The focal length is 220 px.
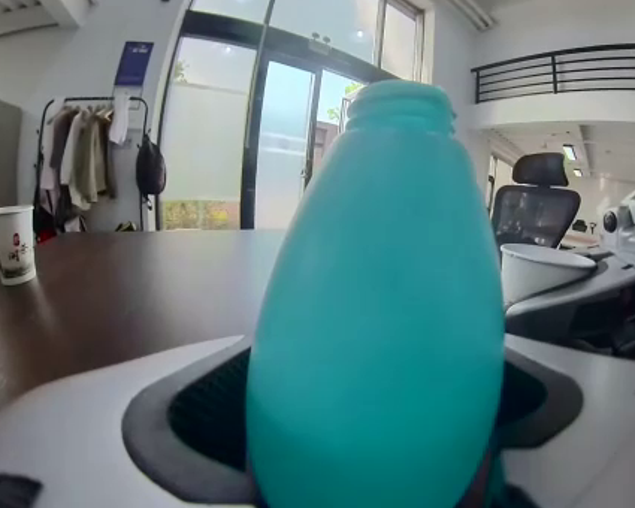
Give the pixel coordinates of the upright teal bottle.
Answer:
[380,362]

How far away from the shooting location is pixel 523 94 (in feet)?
7.048

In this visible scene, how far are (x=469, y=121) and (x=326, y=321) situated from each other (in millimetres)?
4767

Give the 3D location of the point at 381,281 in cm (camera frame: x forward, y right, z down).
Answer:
(6.0, 1.7, 0.8)

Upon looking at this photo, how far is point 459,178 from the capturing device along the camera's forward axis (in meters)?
0.062

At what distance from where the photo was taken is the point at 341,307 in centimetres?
6.3

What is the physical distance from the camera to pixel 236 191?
246.9 centimetres

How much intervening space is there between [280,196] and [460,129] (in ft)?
10.930

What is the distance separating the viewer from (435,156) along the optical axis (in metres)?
0.062

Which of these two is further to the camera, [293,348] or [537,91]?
[537,91]

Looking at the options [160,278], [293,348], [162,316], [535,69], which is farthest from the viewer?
[535,69]

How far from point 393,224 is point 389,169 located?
1.8 cm

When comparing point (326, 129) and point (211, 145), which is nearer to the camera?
point (211, 145)

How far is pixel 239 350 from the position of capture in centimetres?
8.7

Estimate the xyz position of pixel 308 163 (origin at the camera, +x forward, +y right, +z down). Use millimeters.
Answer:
(2650, -134, -1107)

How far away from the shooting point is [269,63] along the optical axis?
2.076 meters

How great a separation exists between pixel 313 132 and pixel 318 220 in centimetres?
287.8

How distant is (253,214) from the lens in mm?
2588
